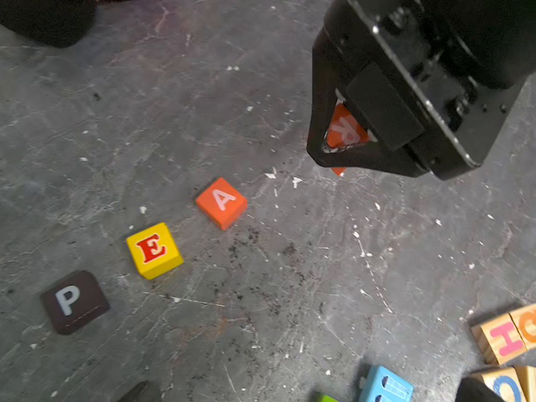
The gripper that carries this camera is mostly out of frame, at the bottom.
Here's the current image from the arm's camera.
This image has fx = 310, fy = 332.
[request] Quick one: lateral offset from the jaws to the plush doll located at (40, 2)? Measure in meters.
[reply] I'd say 0.22m to the left.
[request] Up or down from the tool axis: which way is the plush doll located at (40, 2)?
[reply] To aim directly at the plush doll located at (40, 2), the end effector must shift, in its own frame, up.
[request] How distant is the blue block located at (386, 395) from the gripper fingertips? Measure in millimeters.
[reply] 142mm in a straight line.
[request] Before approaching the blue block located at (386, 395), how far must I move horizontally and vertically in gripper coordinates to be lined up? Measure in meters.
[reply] It's 0.05m to the right and 0.11m down in the gripper's frame.
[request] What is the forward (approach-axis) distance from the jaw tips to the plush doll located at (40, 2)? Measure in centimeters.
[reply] The plush doll located at (40, 2) is 24cm ahead.
